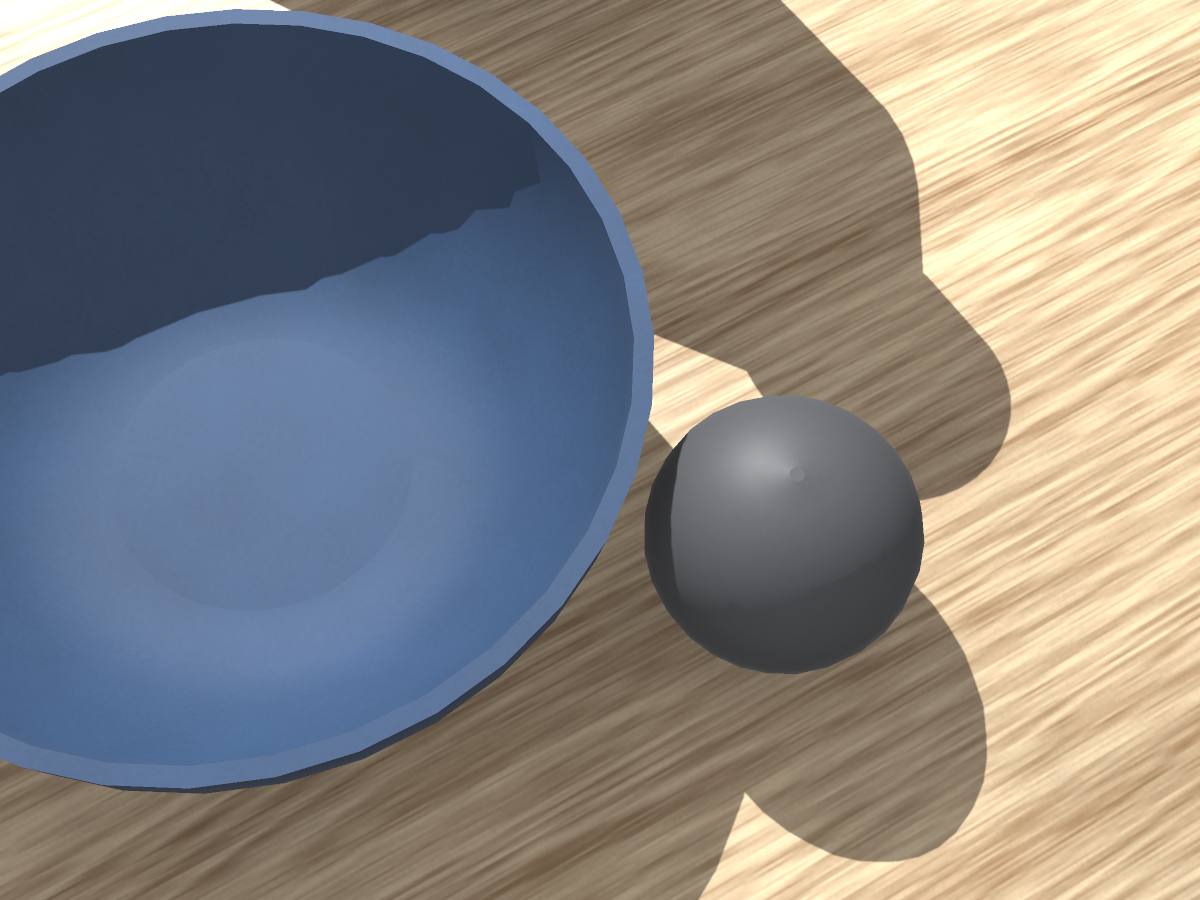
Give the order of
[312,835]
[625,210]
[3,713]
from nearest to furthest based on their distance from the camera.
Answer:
[3,713], [312,835], [625,210]

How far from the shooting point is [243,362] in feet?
0.975

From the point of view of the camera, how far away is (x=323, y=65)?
0.286 meters

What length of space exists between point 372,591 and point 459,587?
0.015m

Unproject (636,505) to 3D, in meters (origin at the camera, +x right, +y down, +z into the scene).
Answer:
(0.006, 0.009, 0.290)

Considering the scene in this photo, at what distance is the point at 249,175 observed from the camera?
0.298 metres

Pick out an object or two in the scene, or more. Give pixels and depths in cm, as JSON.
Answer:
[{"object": "ball", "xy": [783, 534], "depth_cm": 24.3}]

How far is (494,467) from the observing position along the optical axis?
28.4cm

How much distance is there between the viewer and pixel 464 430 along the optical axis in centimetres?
29.1

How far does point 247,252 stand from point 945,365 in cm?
12.4

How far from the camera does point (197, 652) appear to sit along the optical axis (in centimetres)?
27.3

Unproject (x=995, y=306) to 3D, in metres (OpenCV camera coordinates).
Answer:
(0.071, -0.026, 0.307)

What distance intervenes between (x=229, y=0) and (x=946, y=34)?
14.1cm

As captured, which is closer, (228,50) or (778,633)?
(778,633)

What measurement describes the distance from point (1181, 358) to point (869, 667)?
0.082 m

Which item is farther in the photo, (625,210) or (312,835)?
(625,210)

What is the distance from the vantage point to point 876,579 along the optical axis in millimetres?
247

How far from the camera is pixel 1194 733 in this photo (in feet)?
0.894
